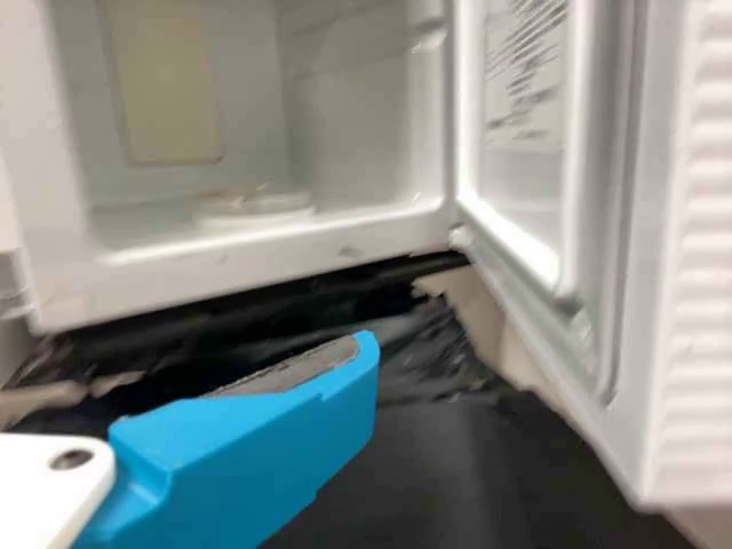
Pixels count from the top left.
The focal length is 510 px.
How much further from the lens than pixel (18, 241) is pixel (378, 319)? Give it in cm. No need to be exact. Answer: roughly 15 cm
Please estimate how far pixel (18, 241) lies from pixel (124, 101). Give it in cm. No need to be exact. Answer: roughly 31 cm
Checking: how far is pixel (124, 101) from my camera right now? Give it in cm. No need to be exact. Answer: roughly 51 cm
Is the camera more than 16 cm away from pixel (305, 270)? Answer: yes
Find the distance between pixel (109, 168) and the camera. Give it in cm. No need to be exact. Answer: roughly 52 cm
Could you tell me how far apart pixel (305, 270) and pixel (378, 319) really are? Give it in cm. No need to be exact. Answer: roughly 9 cm
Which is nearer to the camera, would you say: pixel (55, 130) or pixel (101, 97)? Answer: pixel (55, 130)
